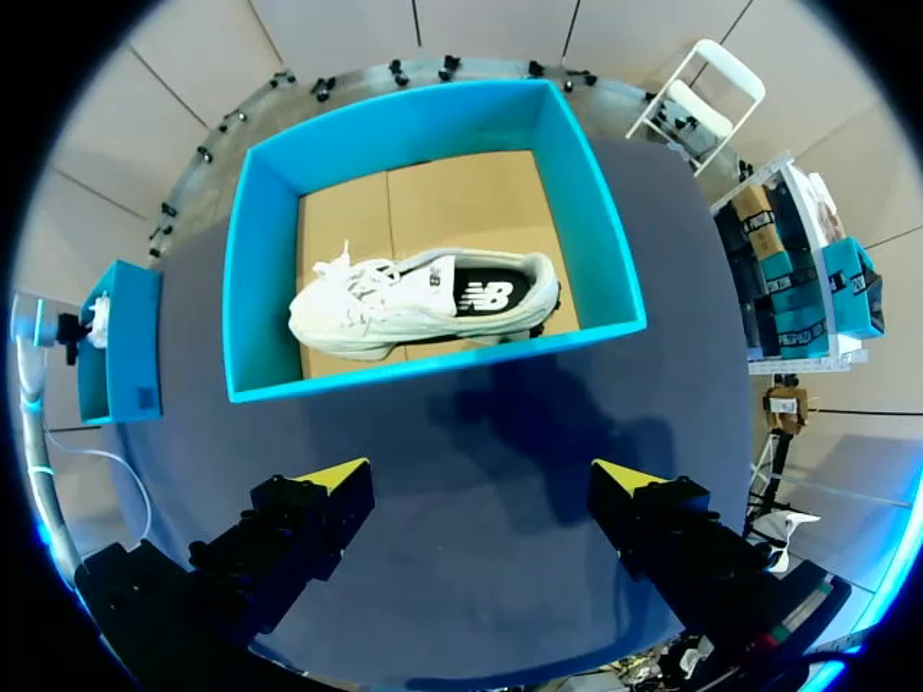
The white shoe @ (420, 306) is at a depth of 0.244 metres.
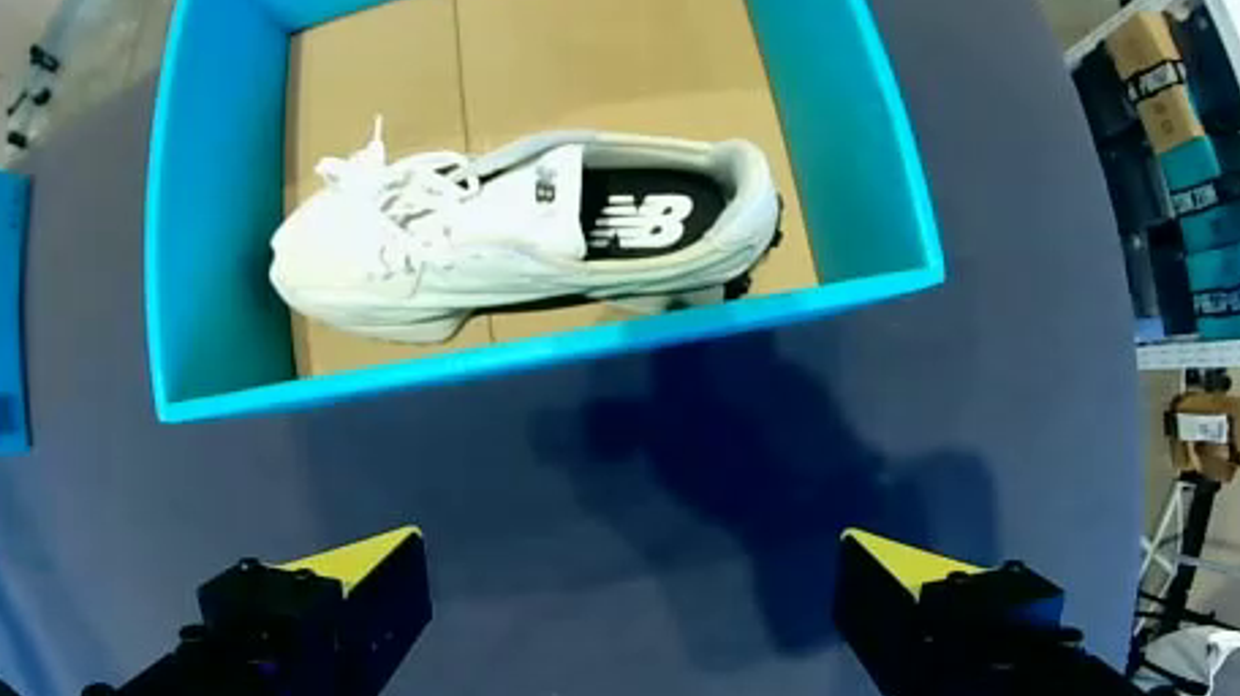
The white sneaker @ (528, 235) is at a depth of 0.244 metres.
